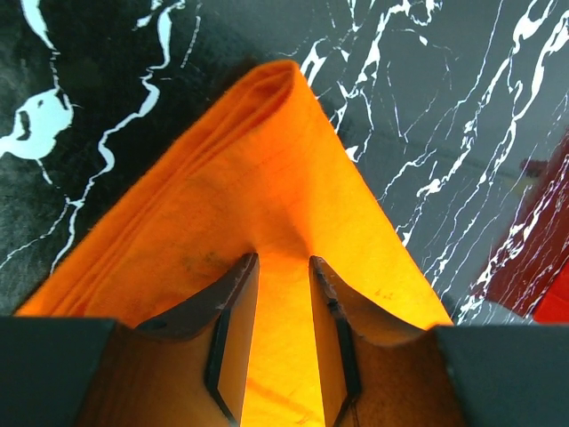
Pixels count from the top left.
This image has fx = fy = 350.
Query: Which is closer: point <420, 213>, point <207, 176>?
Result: point <207, 176>
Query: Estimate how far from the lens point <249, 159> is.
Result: 0.126 m
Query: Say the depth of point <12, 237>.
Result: 0.100 m
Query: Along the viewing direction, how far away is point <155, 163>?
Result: 0.114 m
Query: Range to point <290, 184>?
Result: 0.138 m
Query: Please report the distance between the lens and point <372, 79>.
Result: 0.149 m
